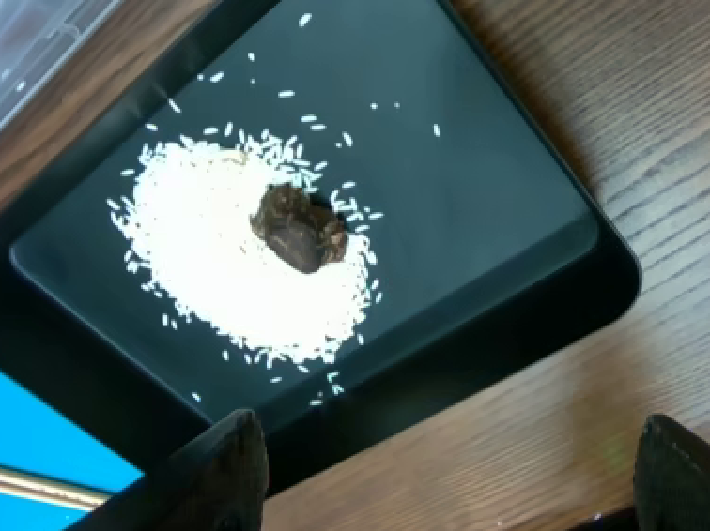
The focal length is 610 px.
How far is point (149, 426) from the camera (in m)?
0.324
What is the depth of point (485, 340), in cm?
29.5
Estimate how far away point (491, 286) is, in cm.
29.3
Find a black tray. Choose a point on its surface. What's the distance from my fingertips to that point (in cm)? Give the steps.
Where the fingertips would meet: pixel (446, 446), depth ≈ 9.5 cm
Black tray: pixel (509, 271), depth ≈ 28.8 cm
Forward = object depth - fingertip depth = 28.8 - 9.5 = 19.3 cm
Right of the fingertips ≈ 3.0 cm
Down from the fingertips ≈ -1.2 cm
Straight-line distance = √(forward² + right² + down²) = √(19.3² + 3.0² + (-1.2)²) = 19.6 cm
